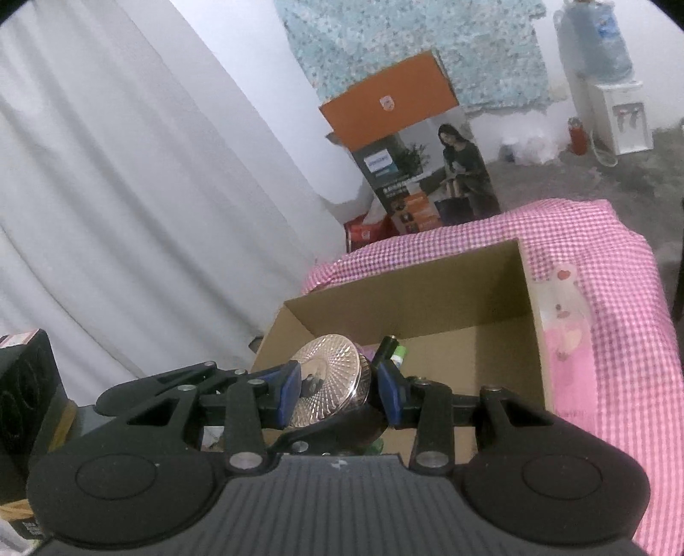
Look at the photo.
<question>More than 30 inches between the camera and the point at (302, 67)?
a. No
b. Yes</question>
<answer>b</answer>
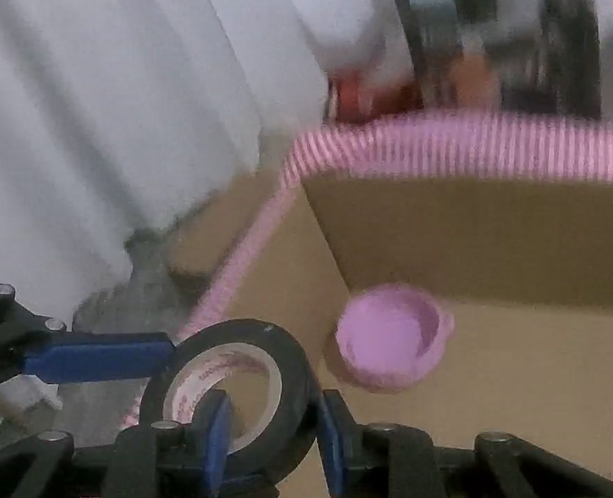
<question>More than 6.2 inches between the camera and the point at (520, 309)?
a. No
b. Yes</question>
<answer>b</answer>
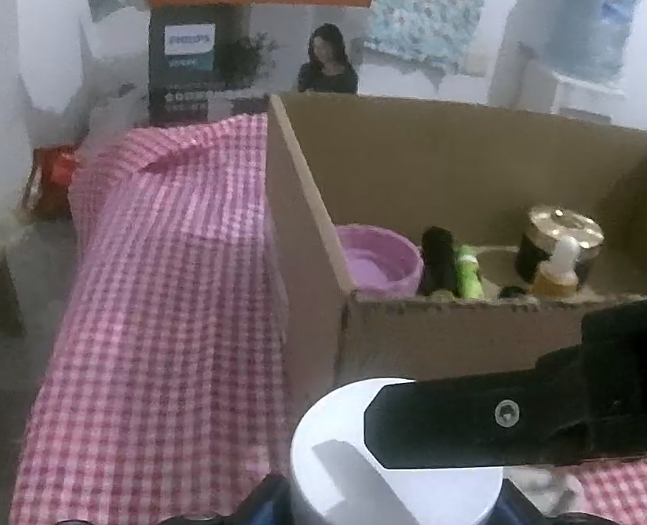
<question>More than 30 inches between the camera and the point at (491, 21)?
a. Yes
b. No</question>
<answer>a</answer>
